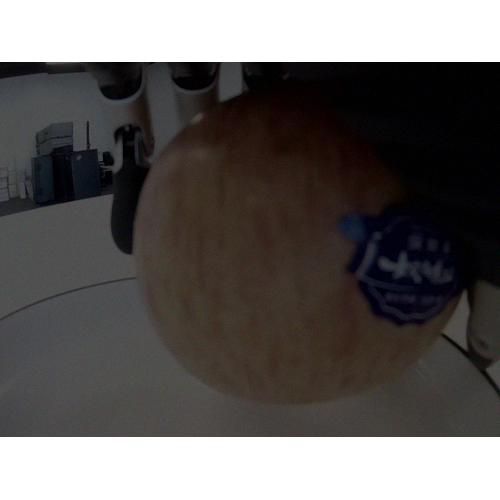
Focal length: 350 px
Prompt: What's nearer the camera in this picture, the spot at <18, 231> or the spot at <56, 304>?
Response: It's the spot at <56, 304>.

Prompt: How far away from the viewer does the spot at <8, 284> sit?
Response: I'd estimate 23.1cm.

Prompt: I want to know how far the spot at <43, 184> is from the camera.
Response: Depth: 282.8cm.

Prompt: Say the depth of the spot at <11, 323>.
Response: 11.0cm from the camera.

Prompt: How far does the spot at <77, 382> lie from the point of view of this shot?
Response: That's 11.4cm.

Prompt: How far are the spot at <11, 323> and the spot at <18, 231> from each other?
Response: Around 34.8cm, point to point.

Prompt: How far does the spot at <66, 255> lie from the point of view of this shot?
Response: Its depth is about 30.3cm.

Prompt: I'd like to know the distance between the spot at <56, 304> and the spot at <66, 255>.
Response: ~19.9cm

